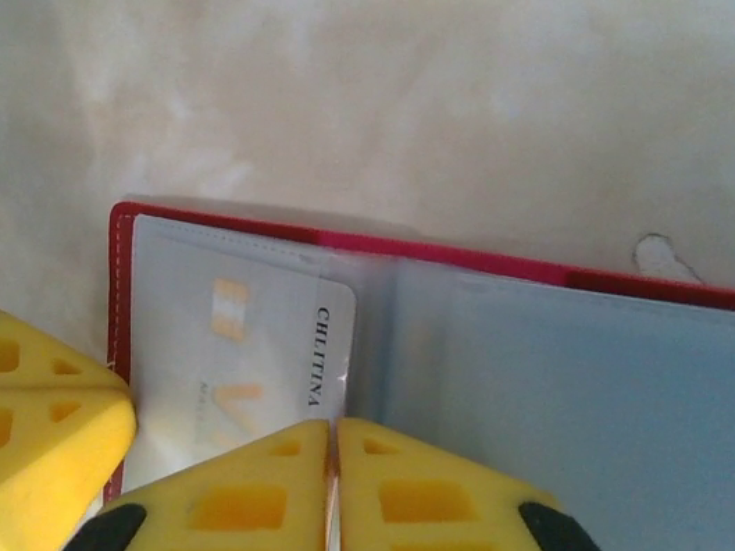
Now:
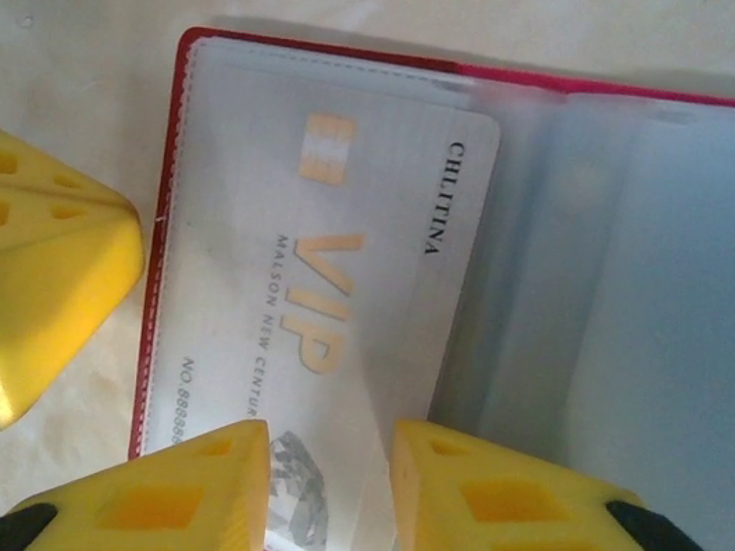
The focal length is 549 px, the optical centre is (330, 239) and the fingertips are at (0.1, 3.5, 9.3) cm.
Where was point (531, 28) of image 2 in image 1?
[369, 199]
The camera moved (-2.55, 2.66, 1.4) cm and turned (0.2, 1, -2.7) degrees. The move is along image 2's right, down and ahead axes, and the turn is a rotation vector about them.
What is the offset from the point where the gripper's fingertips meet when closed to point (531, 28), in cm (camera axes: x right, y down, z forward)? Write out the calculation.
Match in image 1: (369, 199)
Lens distortion: small
Corrected for the turn = (369, 199) rotated by (-0.2, -1, 2.7) degrees = (361, 203)
Disparity in y = 203 - 28 = 175 px
Pixels from centre = 203 - 239 = -36 px
Depth = (focal length × move down - pixels from centre × move ahead) / disparity = (549 × 2.66 - (-36) × 1.4) / 175 = (1460.34 - (-50.4)) / 175 = 1510.74 / 175 = 8.6 cm
Right of the camera = (x - centre x) × depth / focal length = (531 - 330) × 8.6 / 549 = 3.1 cm
Down from the camera = (y - centre y) × depth / focal length = (28 - 239) × 8.6 / 549 = -3.3 cm
From the fingertips = (right, down, depth) - fingertips = (3.1, -3.3, 8.6) - (0.1, 3.5, 9.3) = (3.0, -6.8, -0.7) cm
If I closed now, would that point be between the fingertips? no
